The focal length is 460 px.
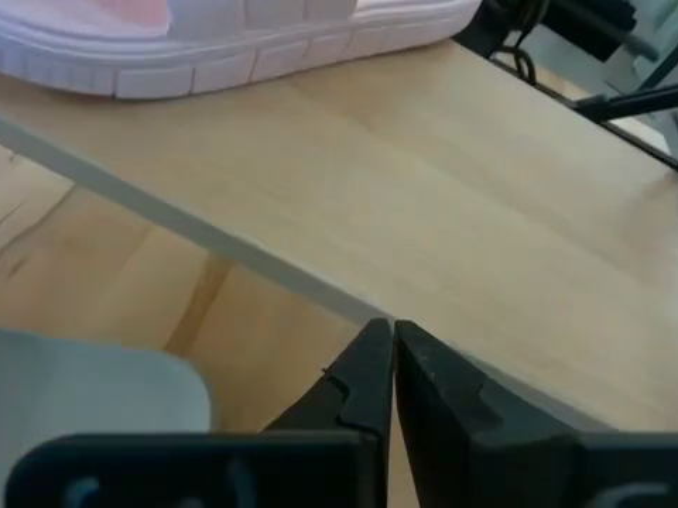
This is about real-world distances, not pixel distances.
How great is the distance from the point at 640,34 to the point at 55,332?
874 mm

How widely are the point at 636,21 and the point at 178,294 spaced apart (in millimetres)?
797

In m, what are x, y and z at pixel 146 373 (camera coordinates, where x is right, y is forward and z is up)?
(-0.091, 0.218, -0.057)

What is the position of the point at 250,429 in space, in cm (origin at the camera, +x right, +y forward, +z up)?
(-4.6, 24.0, -9.2)

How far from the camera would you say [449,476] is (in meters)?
0.064

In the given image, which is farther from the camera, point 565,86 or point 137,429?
point 565,86

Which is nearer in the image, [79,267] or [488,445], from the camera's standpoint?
[488,445]

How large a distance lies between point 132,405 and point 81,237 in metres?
0.111

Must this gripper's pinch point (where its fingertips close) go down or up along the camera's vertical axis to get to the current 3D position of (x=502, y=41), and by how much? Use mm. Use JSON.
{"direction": "up", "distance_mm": 265}

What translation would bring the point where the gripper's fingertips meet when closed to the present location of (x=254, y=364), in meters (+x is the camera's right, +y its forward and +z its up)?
(-0.061, 0.151, -0.043)

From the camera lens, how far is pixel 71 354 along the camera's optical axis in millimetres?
222

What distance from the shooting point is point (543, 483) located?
39 mm

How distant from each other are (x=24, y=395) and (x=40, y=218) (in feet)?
0.339

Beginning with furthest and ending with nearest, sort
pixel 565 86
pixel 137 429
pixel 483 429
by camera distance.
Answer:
1. pixel 565 86
2. pixel 137 429
3. pixel 483 429

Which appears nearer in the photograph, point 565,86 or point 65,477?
point 65,477

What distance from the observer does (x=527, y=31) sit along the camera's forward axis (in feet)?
1.689

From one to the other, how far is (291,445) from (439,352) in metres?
0.055

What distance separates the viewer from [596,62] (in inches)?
28.94

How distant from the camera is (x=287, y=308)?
0.287 m

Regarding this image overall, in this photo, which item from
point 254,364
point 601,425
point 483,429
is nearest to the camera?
point 483,429

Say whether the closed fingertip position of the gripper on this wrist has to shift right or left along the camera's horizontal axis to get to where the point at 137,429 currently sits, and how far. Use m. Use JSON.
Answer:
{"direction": "left", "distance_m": 0.104}

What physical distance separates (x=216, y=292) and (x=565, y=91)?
0.573 metres

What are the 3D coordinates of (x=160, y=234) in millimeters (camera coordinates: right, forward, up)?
(-110, 285, 12)

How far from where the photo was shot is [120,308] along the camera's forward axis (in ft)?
0.825

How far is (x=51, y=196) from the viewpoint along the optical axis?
27.3 cm

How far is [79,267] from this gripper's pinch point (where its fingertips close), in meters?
0.216

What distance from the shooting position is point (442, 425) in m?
0.066
